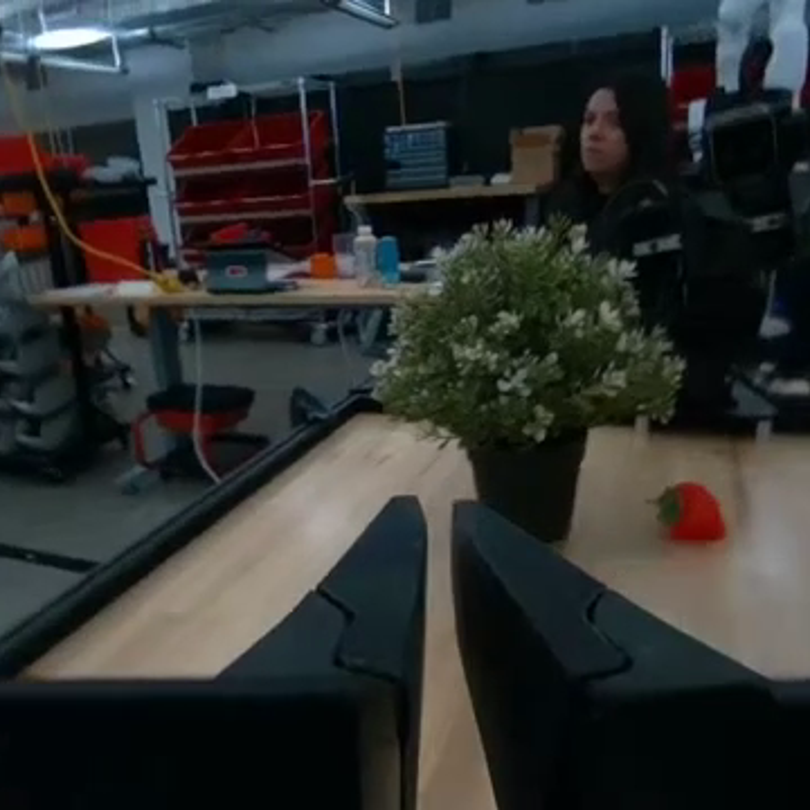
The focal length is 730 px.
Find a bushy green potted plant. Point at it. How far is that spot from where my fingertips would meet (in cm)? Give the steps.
Where the fingertips would meet: at (437, 539), depth ≈ 11.0 cm
Bushy green potted plant: at (529, 358), depth ≈ 47.4 cm
Forward = object depth - fingertip depth = 47.4 - 11.0 = 36.4 cm
Right of the fingertips ≈ 9.4 cm
Down from the fingertips ≈ -5.4 cm
Straight-line distance = √(forward² + right² + down²) = √(36.4² + 9.4² + (-5.4)²) = 38.0 cm
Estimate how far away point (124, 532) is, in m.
2.695
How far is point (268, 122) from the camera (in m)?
5.372
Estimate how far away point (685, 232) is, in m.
0.535
